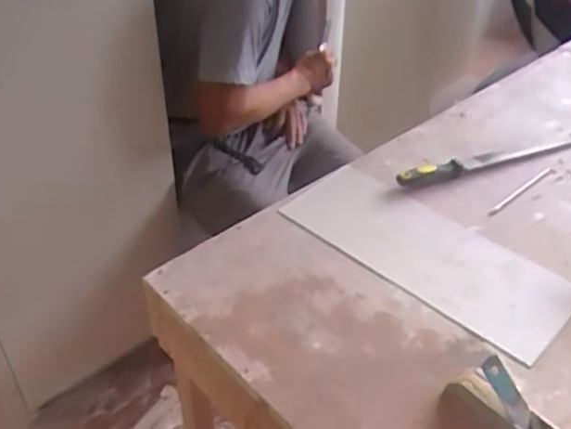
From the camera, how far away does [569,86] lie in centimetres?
131.3

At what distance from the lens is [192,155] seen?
1500 millimetres

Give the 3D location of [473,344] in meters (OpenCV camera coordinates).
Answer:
(0.233, 0.161, 0.804)

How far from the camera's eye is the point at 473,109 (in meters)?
1.242

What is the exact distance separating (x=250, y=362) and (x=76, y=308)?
78.1 cm

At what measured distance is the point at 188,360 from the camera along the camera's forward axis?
912mm

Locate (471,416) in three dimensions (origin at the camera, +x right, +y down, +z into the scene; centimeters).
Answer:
(20.9, 22.7, 72.9)

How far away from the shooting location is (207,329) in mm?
814

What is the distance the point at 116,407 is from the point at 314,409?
1074mm

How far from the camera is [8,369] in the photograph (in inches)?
59.74

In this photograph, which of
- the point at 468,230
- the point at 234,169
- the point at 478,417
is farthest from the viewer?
the point at 234,169

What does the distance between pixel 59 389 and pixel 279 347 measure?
98.0 cm

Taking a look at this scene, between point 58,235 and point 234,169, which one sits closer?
point 58,235

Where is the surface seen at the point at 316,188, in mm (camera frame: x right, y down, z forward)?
(50, -43, 1048)

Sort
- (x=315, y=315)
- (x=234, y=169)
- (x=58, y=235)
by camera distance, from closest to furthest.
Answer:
1. (x=315, y=315)
2. (x=58, y=235)
3. (x=234, y=169)

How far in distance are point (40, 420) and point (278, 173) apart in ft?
2.792

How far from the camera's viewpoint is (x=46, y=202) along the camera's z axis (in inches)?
49.05

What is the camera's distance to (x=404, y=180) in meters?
1.045

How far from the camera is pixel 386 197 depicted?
1023 millimetres

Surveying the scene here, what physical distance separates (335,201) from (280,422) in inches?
14.78

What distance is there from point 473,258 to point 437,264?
2.07 inches

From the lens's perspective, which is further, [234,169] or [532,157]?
[234,169]

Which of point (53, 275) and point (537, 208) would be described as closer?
point (537, 208)
